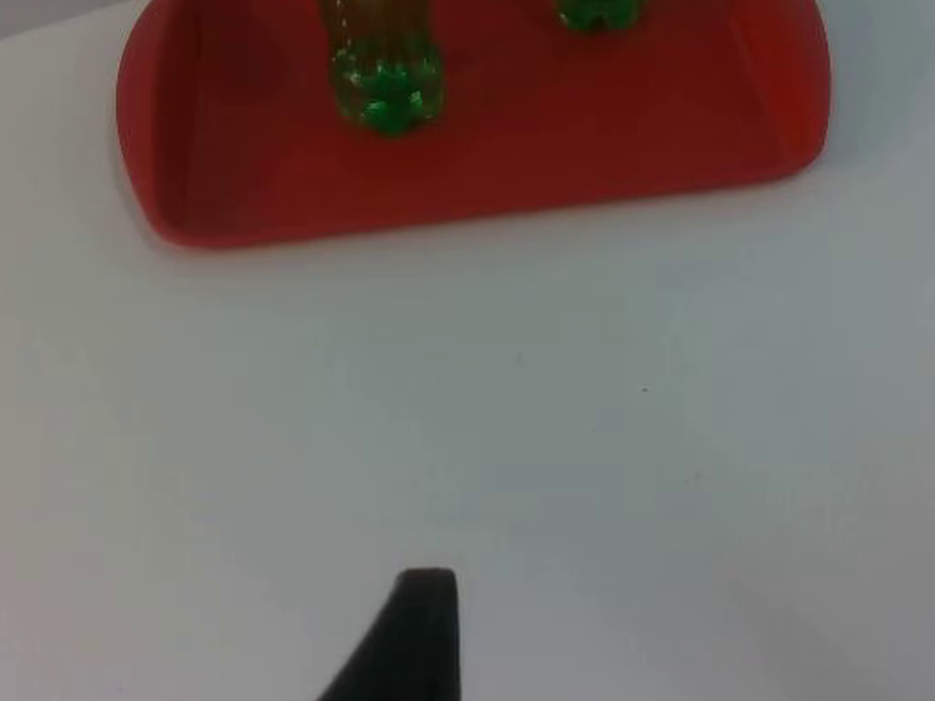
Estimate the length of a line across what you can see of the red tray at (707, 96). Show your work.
Real size ≈ 38.2 cm
Edges: (119, 118), (824, 31)
Apparent size = √((824 - 119)² + (118 - 31)²) = 710 px
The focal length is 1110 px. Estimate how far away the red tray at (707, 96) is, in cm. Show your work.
Distance = focal length × real size / apparent size = 1110 × 38.2 / 710 = 59.7 cm
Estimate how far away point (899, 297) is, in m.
0.520
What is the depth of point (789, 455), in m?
0.469
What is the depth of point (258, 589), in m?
0.445
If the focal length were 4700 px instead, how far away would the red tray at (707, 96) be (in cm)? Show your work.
Distance = focal length × real size / apparent size = 4700 × 38.2 / 710 = 252.9 cm
